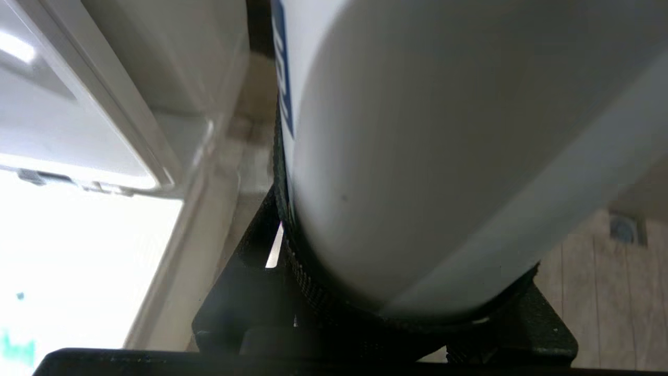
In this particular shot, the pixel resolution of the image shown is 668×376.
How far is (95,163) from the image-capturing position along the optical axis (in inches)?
10.44

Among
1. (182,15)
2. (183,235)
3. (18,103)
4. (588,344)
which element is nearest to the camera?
(18,103)

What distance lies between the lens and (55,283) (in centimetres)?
29.9

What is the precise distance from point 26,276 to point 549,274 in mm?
913

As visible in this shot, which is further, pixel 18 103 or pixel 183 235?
pixel 183 235

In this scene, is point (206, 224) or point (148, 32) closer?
point (148, 32)

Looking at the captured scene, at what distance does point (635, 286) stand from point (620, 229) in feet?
0.462

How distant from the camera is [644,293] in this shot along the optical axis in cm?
78.3

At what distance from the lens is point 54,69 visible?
176 millimetres

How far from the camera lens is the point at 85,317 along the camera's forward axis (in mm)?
294

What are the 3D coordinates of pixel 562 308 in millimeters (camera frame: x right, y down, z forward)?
(506, 272, 746)

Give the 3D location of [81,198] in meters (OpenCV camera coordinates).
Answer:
(-0.243, 0.011, 0.318)

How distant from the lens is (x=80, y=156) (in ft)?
0.851

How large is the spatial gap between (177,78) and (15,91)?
0.364 feet

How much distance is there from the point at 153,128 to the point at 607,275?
3.224 feet

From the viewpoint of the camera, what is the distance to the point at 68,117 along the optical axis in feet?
0.704

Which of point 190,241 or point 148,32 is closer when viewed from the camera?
point 148,32

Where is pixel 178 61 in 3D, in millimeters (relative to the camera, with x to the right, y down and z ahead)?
(-130, -103, 276)

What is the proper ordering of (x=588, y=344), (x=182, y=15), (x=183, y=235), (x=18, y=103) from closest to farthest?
(x=18, y=103), (x=182, y=15), (x=183, y=235), (x=588, y=344)

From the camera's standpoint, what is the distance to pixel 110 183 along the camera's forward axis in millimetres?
296

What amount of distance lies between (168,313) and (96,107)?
0.763 ft

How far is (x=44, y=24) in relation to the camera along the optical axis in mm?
154

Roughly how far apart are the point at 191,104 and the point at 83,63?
0.147m
